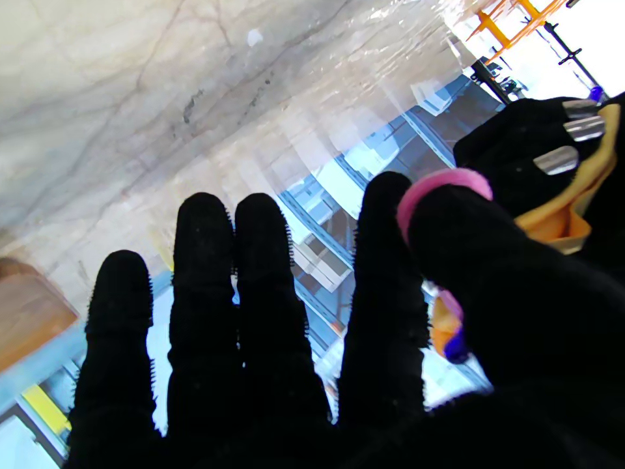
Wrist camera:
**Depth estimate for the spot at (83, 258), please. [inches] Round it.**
9 inches

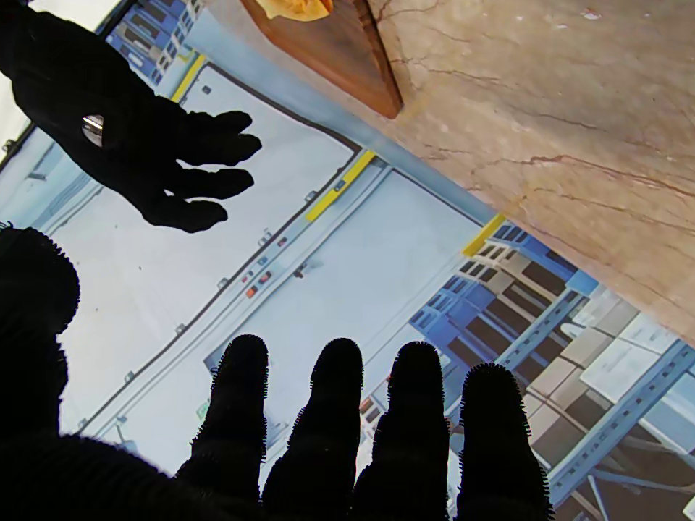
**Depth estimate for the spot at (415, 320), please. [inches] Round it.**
19 inches

